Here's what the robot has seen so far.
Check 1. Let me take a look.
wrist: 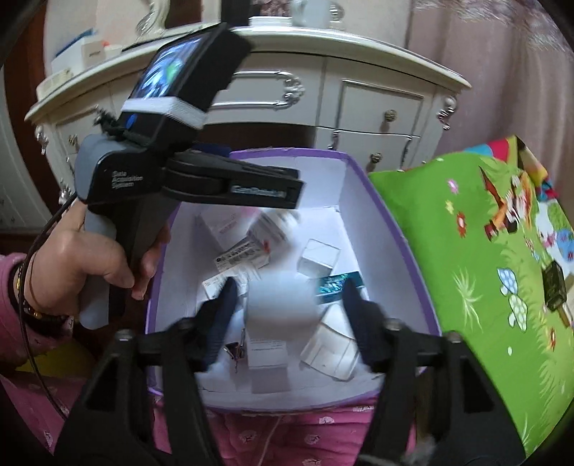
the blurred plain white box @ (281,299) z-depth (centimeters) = 26.9
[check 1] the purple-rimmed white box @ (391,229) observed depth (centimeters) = 22.6
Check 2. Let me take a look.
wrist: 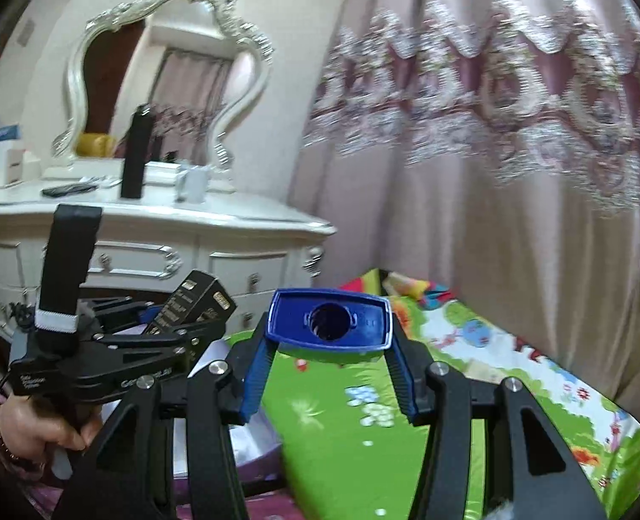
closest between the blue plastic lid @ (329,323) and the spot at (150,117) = blue plastic lid @ (329,323)
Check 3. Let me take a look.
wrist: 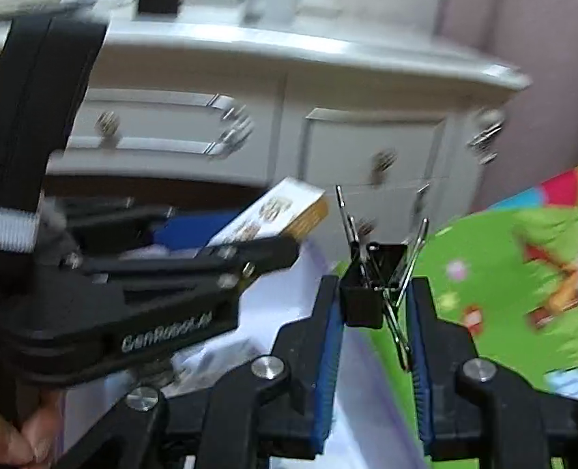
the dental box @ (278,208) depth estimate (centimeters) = 21.6
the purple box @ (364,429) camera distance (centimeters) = 33.5
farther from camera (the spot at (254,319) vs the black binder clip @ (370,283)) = spot at (254,319)
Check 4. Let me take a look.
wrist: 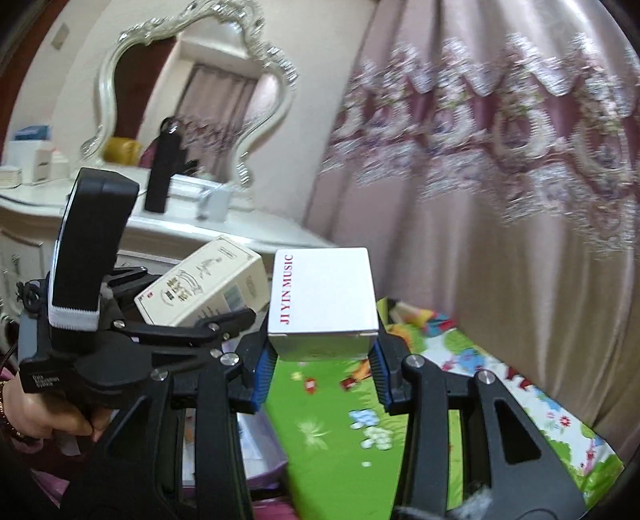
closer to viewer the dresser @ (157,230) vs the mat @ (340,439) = mat
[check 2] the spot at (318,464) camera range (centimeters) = 24.6
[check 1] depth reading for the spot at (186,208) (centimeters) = 27.5
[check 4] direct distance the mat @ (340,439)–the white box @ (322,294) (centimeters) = 34.8
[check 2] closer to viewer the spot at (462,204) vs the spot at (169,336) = spot at (169,336)
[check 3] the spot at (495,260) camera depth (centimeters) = 37.2
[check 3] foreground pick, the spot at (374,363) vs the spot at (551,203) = spot at (374,363)
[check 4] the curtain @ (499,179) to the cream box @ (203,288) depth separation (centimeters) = 39.5
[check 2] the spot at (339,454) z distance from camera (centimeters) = 26.7
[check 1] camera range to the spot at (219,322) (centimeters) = 8.5
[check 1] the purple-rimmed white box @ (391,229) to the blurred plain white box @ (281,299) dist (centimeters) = 15.9
